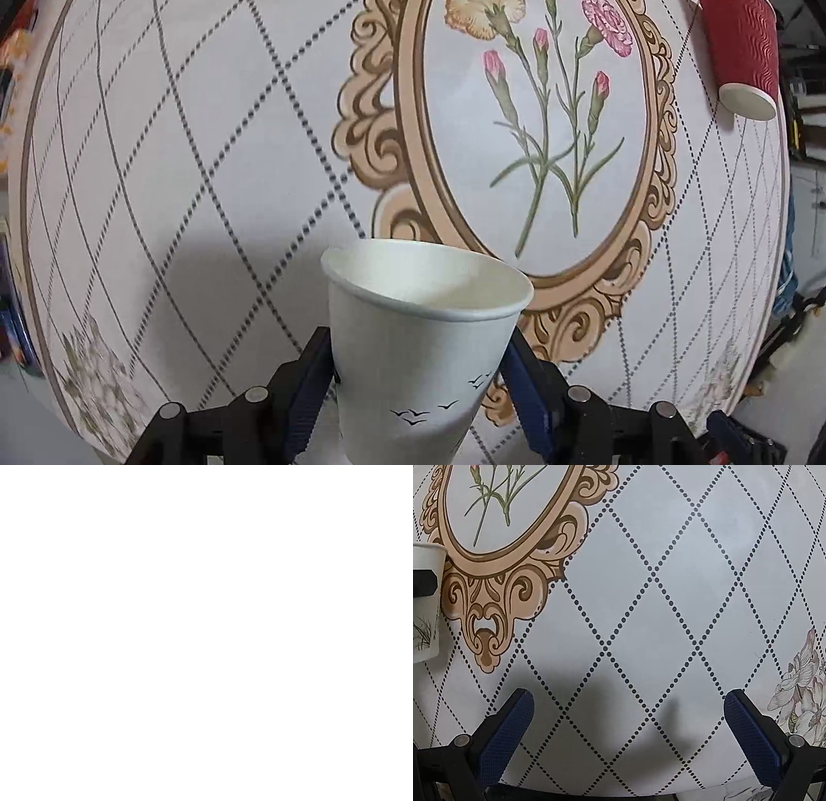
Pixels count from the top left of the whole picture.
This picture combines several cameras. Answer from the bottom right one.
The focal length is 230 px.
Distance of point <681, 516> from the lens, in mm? 154 millimetres
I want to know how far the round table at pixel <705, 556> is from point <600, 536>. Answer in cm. 7.9 centimetres
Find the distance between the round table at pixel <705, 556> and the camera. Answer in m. 0.157 metres
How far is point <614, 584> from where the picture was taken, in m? 0.161 metres
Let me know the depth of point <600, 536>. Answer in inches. 6.2 inches
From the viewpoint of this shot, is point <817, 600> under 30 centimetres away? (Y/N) Y
